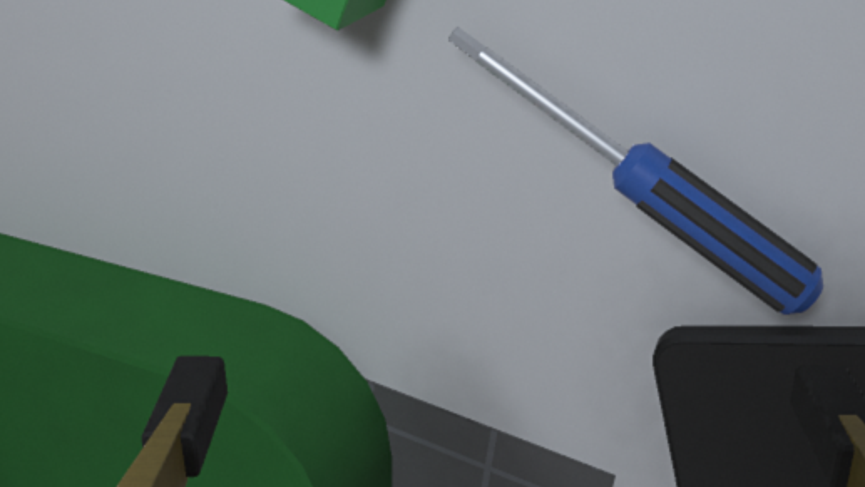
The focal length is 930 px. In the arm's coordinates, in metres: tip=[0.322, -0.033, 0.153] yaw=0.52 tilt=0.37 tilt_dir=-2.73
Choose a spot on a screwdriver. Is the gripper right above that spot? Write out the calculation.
Screwdriver: at (680, 199)
Spot straight below the gripper: (626, 163)
Error right in the picture ≈ 0.014 m
Error up in the picture ≈ -0.007 m
Picture right, in the arm's axes = (cos(yaw), sin(yaw)) = (cos(0.52), sin(0.52)) = (0.868, 0.497)
Picture up, in the arm's axes = (-sin(yaw), cos(yaw)) = (-0.497, 0.868)
Move = error right × picture right + error up × picture up = 0.014 × (0.868, 0.497) + (-0.007) × (-0.497, 0.868) = (0.016, 0.001) m
Goal = tip + move = (0.322, -0.033) + (0.016, 0.001) = (0.338, -0.032) m
Distance to move = √(0.016² + 0.001²) = 0.016 m
Lined up (within 0.02 m)? 0.016 < 0.02, so yes
